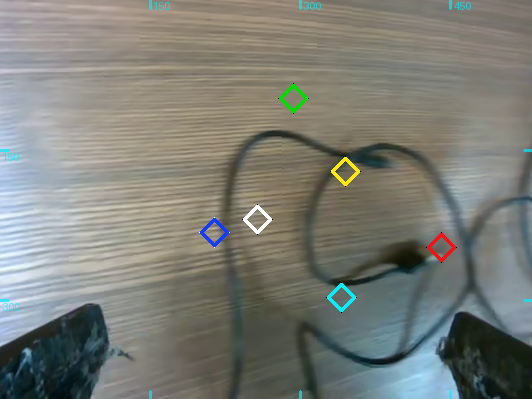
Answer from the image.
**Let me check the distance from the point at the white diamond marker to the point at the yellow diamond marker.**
64 millimeters

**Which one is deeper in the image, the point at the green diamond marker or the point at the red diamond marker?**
The point at the red diamond marker, it's more distant.

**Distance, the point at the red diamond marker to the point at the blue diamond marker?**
About 160 millimeters.

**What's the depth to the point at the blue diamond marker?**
194 millimeters from the camera.

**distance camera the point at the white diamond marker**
The camera is 202 millimeters from the point at the white diamond marker.

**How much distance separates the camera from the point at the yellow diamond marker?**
221 millimeters or so.

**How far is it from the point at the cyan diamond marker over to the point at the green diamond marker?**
124 millimeters

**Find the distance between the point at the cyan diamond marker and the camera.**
Close to 218 millimeters.

